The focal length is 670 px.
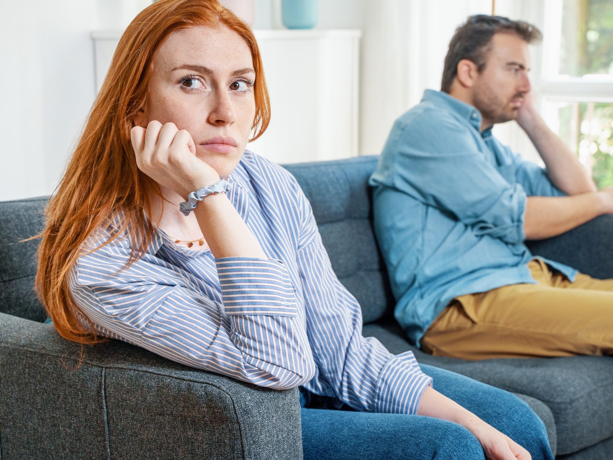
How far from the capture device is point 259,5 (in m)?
3.46

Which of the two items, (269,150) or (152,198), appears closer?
(152,198)

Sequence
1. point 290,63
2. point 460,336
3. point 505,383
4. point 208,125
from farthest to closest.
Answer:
point 290,63 → point 460,336 → point 505,383 → point 208,125

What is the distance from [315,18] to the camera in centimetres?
329

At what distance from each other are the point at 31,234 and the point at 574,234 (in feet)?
5.17

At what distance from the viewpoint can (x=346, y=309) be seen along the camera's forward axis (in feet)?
3.98

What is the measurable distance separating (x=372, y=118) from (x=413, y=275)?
1.81m

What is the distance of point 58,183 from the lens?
1.00 m

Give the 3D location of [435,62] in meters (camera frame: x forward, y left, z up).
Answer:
(3.22, -0.62, 0.81)

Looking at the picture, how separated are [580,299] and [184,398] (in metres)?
1.22

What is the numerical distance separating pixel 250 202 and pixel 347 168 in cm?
87

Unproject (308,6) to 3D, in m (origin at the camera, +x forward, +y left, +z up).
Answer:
(3.25, -0.01, 1.09)

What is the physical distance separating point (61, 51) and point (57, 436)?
2.07 m

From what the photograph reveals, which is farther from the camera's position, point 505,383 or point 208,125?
point 505,383

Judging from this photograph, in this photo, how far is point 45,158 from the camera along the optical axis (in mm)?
2661

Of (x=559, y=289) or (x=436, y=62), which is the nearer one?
(x=559, y=289)

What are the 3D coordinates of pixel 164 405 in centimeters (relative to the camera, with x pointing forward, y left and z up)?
(86, 18, -23)

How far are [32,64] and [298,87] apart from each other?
47.4 inches

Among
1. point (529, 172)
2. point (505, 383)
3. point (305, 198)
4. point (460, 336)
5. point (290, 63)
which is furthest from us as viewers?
point (290, 63)

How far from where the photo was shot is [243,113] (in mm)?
1018

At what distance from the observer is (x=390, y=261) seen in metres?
1.90

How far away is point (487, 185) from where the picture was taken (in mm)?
1847

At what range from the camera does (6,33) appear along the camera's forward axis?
8.06 feet
